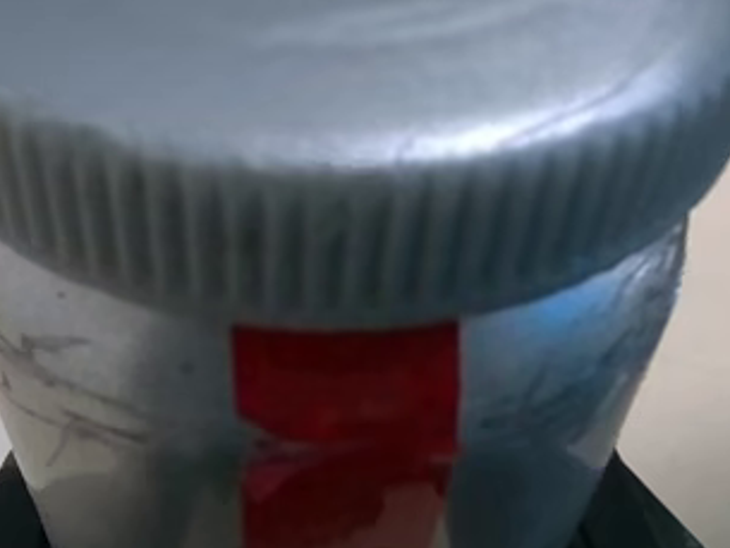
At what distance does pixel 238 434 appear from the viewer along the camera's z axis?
0.060 metres

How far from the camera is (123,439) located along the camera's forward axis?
63 mm

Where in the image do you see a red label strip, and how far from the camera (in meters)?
(329, 489), 0.063 meters

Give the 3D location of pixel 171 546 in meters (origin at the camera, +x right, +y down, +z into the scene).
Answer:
(-0.015, 0.021, 0.069)

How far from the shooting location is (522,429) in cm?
6.5

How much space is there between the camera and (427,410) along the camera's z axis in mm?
61

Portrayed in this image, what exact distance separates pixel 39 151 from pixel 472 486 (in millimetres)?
37

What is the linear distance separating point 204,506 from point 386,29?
0.110 ft

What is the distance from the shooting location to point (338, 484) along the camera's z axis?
0.063 m

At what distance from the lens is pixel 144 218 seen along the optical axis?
5.0 centimetres

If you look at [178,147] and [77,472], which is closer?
[178,147]

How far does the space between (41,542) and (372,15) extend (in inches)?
2.37

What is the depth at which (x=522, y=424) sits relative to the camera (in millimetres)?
65

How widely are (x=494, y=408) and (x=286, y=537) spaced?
0.018m

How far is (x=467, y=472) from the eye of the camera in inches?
2.59

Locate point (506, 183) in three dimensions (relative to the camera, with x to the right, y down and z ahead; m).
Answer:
(0.007, -0.004, 0.051)
